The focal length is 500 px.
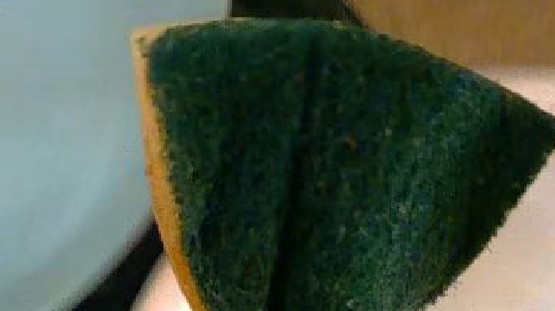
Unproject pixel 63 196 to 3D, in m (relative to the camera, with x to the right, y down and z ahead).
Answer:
(-0.053, 0.011, 0.129)

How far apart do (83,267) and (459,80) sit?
9.8 cm

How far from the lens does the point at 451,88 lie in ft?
0.196

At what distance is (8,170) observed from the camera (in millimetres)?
126

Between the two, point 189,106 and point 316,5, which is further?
point 316,5

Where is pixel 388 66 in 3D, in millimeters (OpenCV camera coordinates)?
(14, -11, 60)

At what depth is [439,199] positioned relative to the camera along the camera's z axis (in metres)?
0.061

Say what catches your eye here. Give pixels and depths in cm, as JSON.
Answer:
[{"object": "folded sponge", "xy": [334, 201], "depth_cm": 5.8}]

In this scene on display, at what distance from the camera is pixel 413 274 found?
0.061 meters

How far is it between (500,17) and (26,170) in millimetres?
195

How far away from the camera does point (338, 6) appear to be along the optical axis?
17.7 centimetres

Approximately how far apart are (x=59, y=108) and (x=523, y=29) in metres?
0.196

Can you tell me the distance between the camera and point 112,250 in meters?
0.123

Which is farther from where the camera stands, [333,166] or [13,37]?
[13,37]

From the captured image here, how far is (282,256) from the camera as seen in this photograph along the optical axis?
2.39 inches

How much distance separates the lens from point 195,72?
6.1 centimetres

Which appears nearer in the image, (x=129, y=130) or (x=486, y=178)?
(x=486, y=178)
